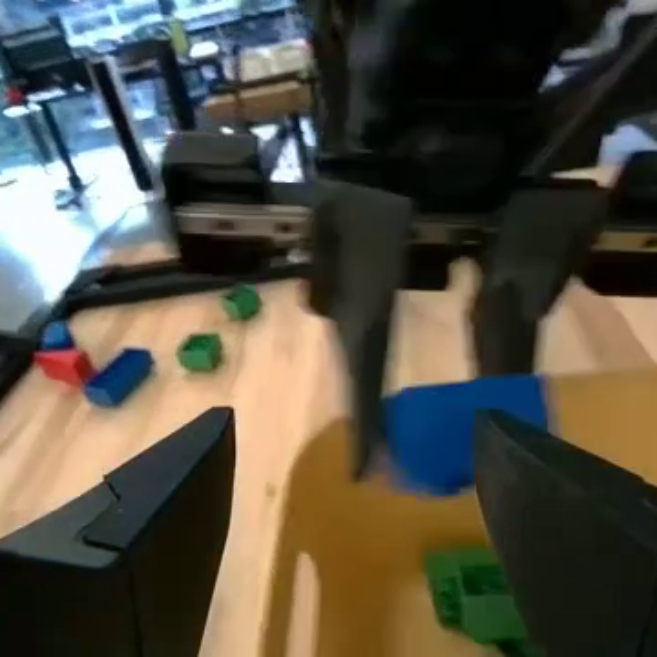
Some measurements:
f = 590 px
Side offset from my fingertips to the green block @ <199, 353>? left: 108 millimeters
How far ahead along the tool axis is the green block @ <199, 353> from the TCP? 410 millimeters
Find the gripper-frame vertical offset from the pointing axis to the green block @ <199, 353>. down: 147 millimeters
